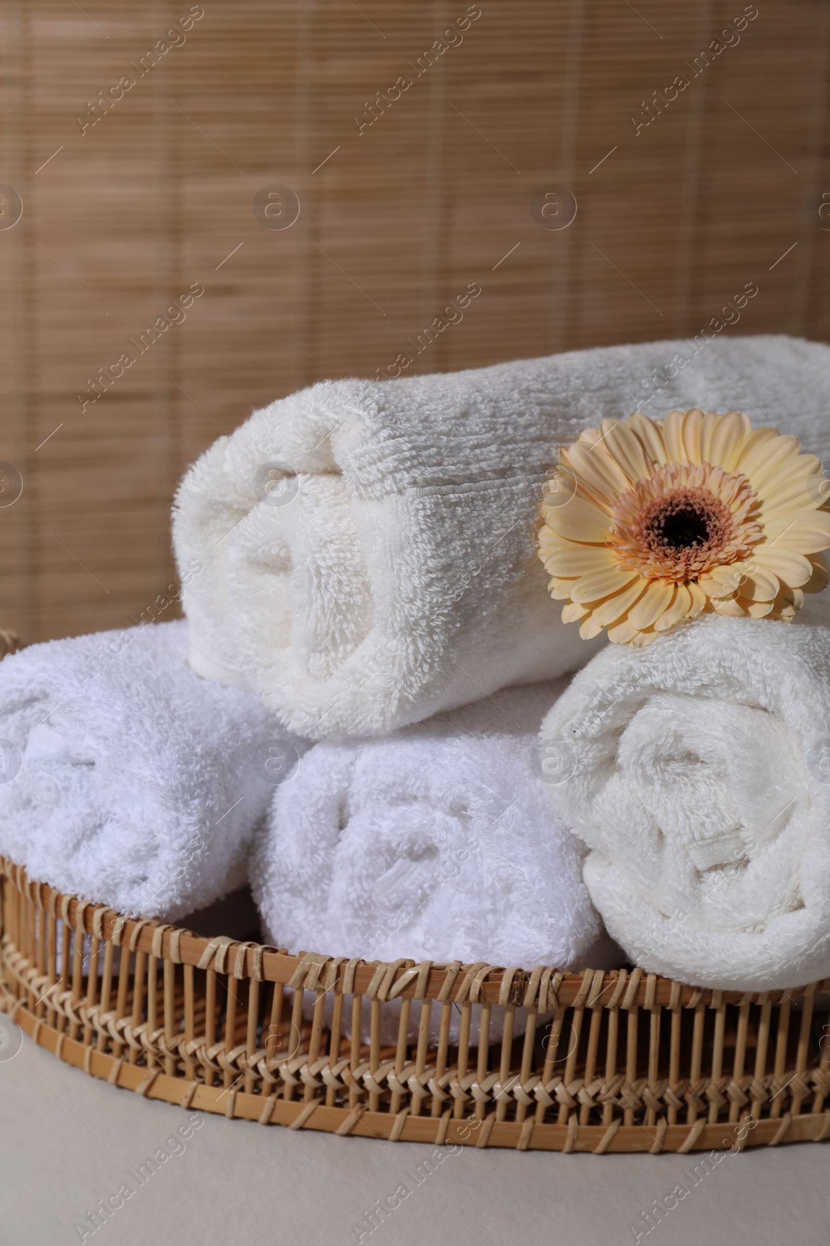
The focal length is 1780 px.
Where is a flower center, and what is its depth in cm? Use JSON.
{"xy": [685, 522], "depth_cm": 53.1}
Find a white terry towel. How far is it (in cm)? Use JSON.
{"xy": [429, 849], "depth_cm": 54.6}
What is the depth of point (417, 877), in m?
0.544
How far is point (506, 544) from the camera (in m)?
0.532
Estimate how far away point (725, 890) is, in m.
0.500
